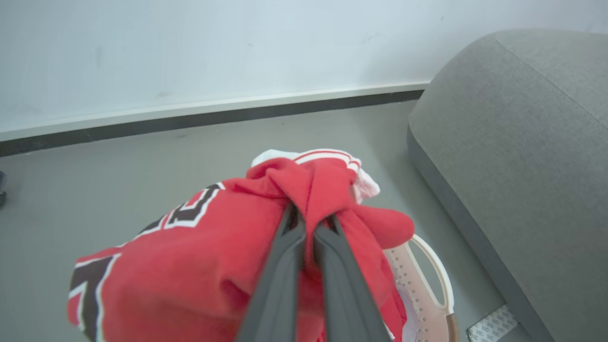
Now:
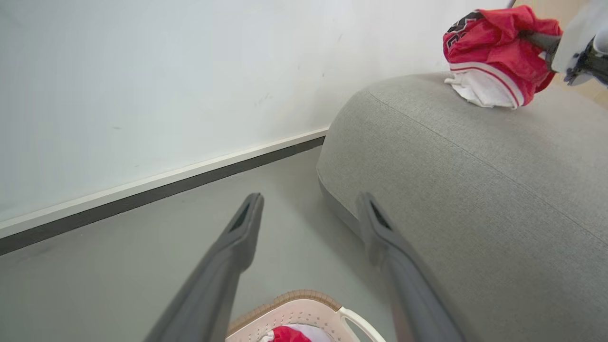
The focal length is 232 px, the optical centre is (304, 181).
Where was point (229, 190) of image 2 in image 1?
[319, 123]
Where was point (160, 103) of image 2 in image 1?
[283, 28]
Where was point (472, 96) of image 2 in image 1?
out of view
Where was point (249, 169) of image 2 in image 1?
[340, 109]
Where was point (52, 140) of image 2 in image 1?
[201, 48]
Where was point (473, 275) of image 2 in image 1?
[551, 245]
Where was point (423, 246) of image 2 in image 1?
[505, 207]
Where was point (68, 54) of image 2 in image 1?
out of view
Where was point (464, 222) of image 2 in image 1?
[562, 189]
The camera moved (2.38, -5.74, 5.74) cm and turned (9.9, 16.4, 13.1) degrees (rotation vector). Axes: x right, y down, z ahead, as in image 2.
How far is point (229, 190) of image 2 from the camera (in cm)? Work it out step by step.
In image 1: (319, 123)
Lens distortion: small
With the camera's turn undone = (319, 123) rotated by (-9.9, -16.4, -13.1) degrees = (243, 169)
Parallax in y = 169 - 190 = -21 px
Pixels from centre = 169 - 181 = -12 px
Depth = (focal length * move down - pixels from centre * move ahead) / parallax = (232 * (-5.74) - (-12) * 5.74) / (-21) = (-1331.68 - (-68.88)) / (-21) = -1262.8 / (-21) = 60.1 cm
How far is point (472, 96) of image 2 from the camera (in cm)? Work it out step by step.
In image 1: out of view, so can't triangulate
Depth ≈ 38.4 cm
